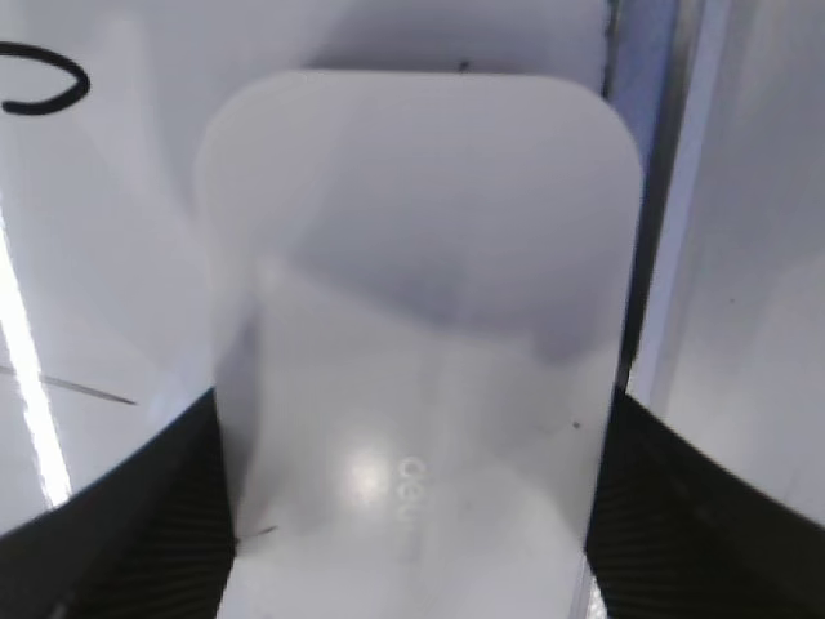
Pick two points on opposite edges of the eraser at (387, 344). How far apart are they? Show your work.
True size ≈ 5.5 cm
Edge pixels: (257, 344), (619, 344)
Apparent size = 619 - 257 = 362 px
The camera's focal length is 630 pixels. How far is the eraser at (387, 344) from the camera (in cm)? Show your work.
Distance from the camera = focal length * true size / apparent size = 630 * 5.5 / 362 = 9.6 cm
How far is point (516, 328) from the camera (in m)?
0.096
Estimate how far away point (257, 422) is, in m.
0.100
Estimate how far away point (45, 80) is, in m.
0.106
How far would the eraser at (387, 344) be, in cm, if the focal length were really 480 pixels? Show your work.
Distance from the camera = focal length * true size / apparent size = 480 * 5.5 / 362 = 7.3 cm
